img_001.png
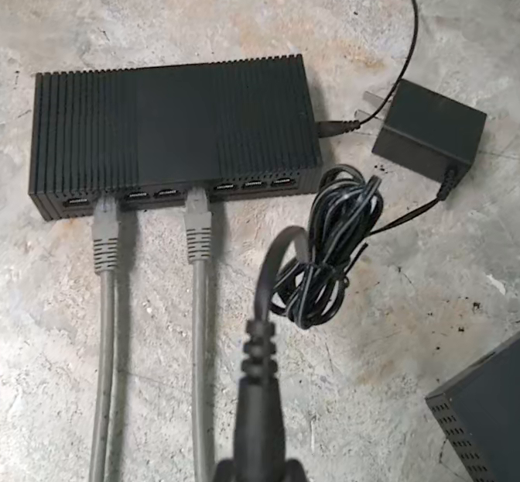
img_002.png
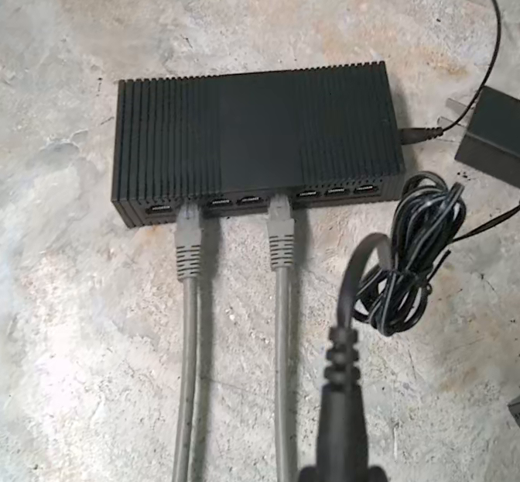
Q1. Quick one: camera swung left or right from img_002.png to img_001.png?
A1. Right

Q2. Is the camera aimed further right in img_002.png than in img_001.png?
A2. No

